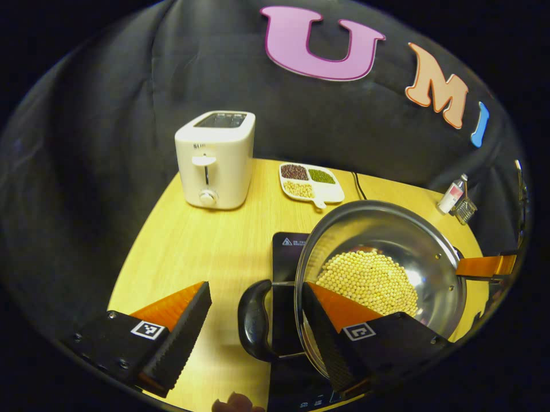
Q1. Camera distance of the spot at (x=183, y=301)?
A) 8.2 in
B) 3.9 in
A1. B) 3.9 in

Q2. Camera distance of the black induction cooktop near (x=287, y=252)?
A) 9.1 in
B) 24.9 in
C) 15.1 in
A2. A) 9.1 in

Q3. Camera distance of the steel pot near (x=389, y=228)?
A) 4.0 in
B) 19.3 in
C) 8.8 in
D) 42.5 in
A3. C) 8.8 in

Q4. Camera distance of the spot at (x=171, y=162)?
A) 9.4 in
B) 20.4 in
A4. B) 20.4 in

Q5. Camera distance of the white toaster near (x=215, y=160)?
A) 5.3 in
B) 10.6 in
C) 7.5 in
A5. B) 10.6 in

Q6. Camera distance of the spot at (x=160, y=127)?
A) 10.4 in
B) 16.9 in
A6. B) 16.9 in

